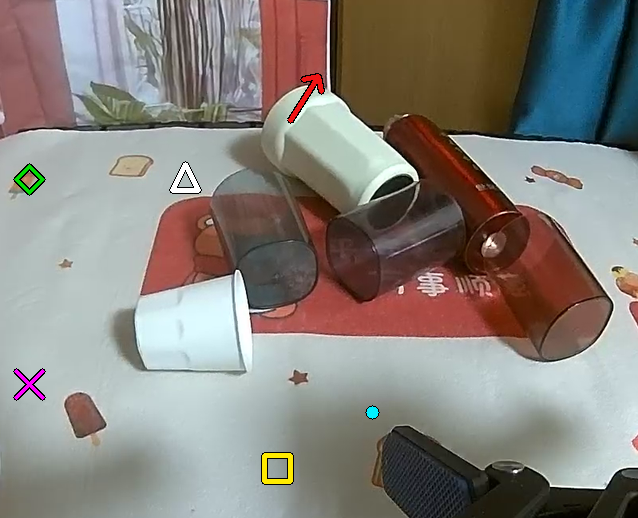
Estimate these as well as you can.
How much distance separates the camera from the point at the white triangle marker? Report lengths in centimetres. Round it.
55 cm
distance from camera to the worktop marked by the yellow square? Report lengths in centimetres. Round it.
32 cm
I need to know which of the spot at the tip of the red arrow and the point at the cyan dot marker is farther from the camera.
the spot at the tip of the red arrow
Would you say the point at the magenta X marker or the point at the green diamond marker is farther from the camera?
the point at the green diamond marker
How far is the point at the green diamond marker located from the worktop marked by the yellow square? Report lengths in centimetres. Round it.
40 cm
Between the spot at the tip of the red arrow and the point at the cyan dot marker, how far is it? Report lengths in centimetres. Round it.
60 cm
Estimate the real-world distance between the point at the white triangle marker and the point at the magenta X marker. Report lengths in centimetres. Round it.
27 cm
